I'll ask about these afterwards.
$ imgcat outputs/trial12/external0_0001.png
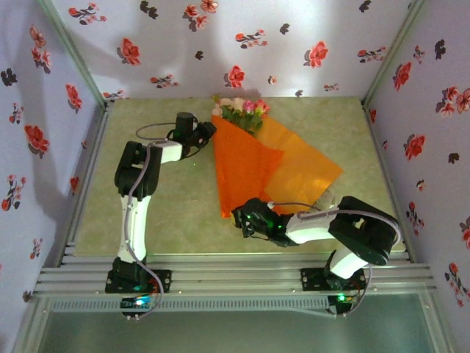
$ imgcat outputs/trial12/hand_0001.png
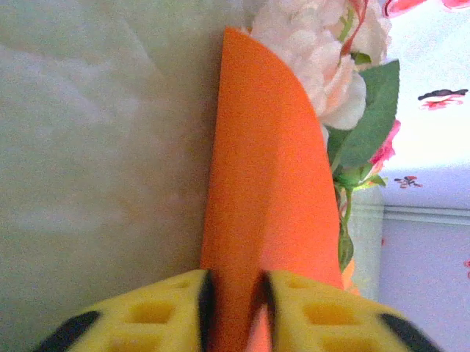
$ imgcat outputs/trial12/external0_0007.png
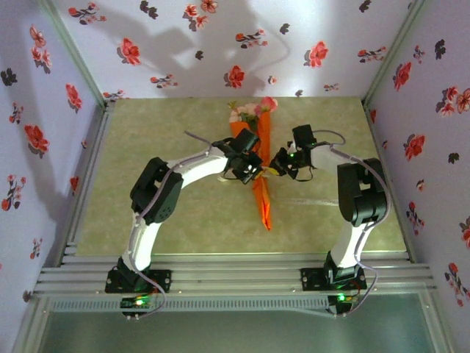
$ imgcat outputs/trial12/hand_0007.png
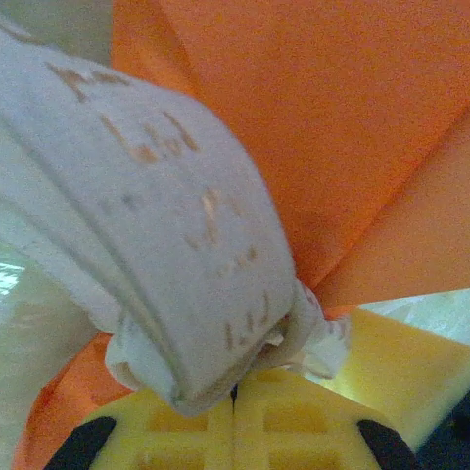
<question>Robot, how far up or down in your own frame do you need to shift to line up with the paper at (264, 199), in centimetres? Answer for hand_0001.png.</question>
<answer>up 1.8 centimeters</answer>
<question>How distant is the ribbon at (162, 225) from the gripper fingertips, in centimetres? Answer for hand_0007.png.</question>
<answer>5.4 centimeters</answer>
